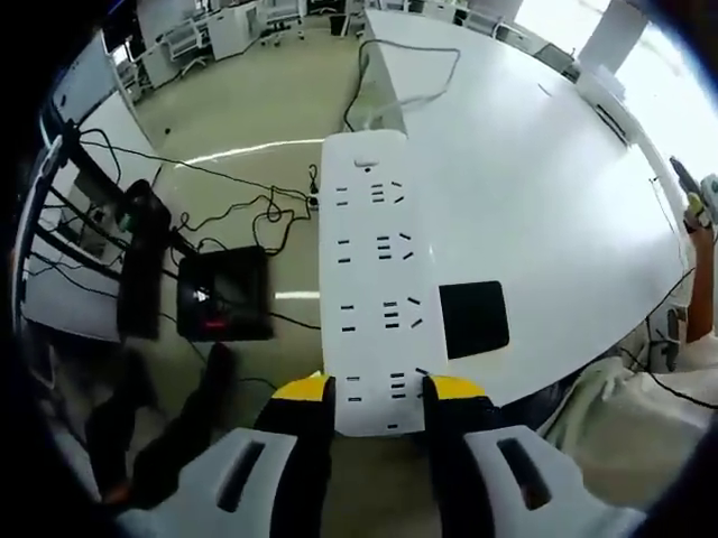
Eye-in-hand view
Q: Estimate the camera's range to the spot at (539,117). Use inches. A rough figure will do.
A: 11
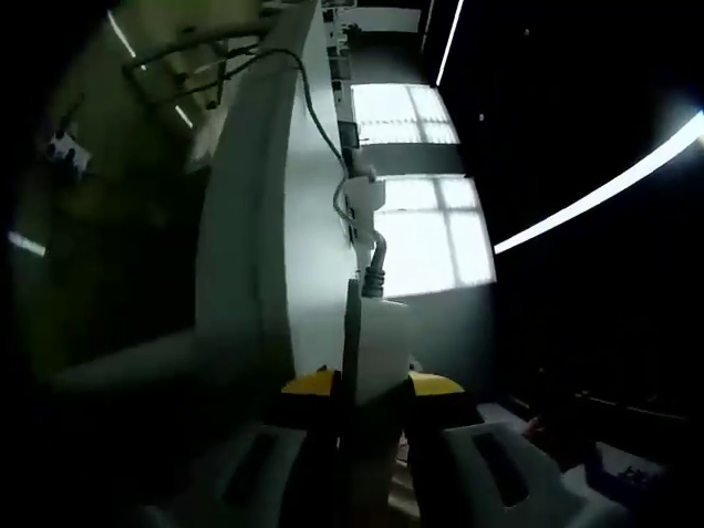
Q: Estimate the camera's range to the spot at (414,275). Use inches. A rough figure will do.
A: 101
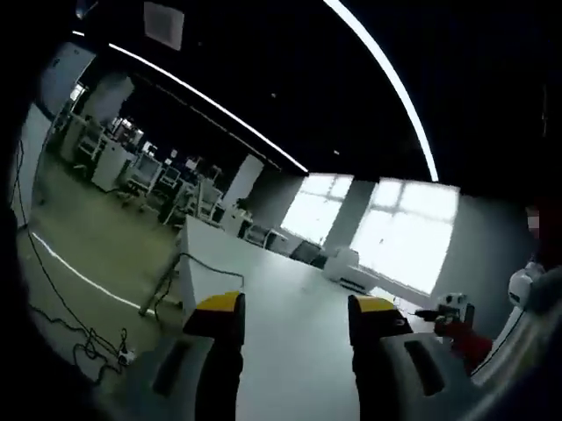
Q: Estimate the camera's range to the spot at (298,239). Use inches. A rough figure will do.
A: 169
